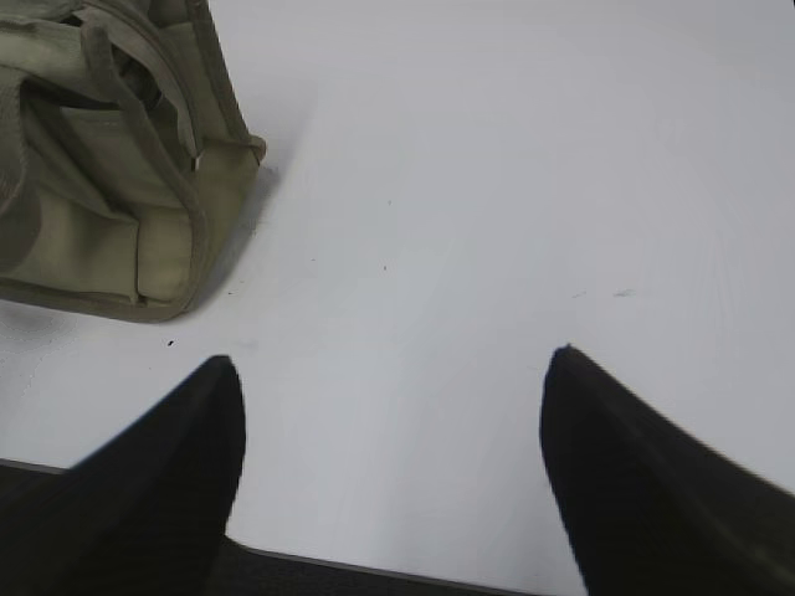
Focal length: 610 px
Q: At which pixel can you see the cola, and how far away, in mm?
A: I can't spot any cola.
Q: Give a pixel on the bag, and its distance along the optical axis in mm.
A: (112, 160), 318 mm
